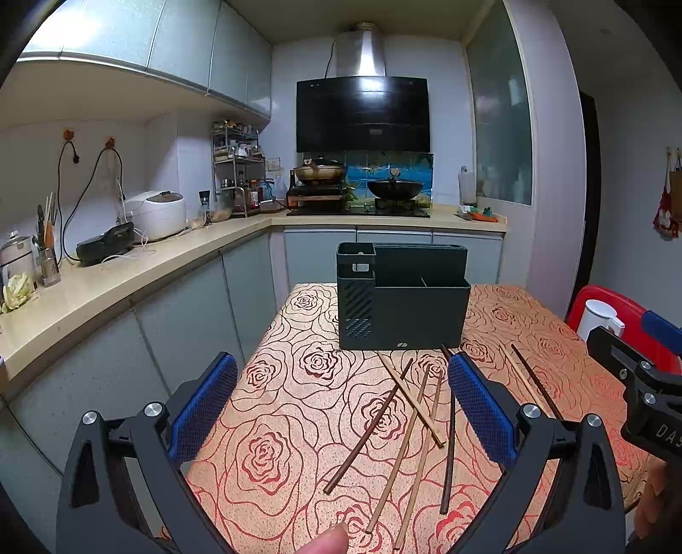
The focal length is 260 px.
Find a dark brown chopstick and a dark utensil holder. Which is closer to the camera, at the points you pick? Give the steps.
Dark brown chopstick: pixel (342, 470), depth ≈ 21.7 cm
Dark utensil holder: pixel (401, 295), depth ≈ 38.3 cm
Depths: 21.7 < 38.3
Closer to the camera: dark brown chopstick
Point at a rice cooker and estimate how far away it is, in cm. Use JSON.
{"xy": [157, 214], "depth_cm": 85.3}
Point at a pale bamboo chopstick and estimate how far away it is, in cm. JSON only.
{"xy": [384, 358], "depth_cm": 39.8}
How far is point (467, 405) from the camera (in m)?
0.089
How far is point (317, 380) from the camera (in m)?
0.359
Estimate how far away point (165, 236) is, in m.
0.923
